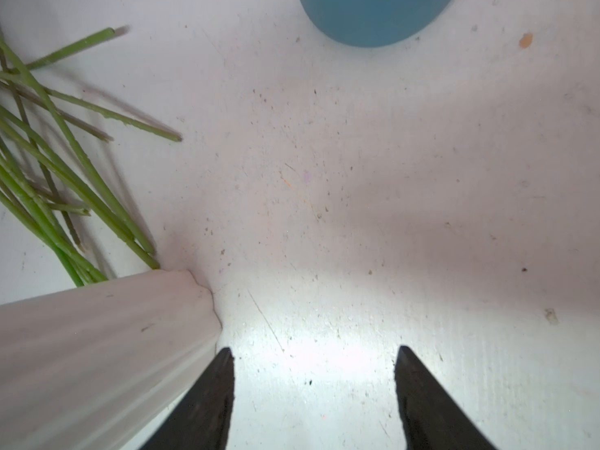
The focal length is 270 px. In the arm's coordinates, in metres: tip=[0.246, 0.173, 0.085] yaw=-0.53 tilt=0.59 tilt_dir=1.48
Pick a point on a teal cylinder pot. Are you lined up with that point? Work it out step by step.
Teal cylinder pot: pixel (370, 4)
Spot straight below the gripper: (349, 301)
Offset right in the image: about 0.018 m
Offset up in the image: about 0.146 m
Image right, in the arm's axes = (cos(yaw), sin(yaw)) = (cos(-0.53), sin(-0.53)) = (0.863, -0.506)
Image up, in the arm's axes = (-sin(yaw), cos(yaw)) = (0.506, 0.863)
Move = offset right * image right + offset up * image up = 0.018 * (0.863, -0.506) + 0.146 * (0.506, 0.863) = (0.089, 0.117) m
Goal = tip + move = (0.246, 0.173) + (0.089, 0.117) = (0.335, 0.290) m
Length of the move = sqrt(0.089^2 + 0.117^2) = 0.147 m
Lined up (within 0.02 m)? 0.147 >= 0.02, so no
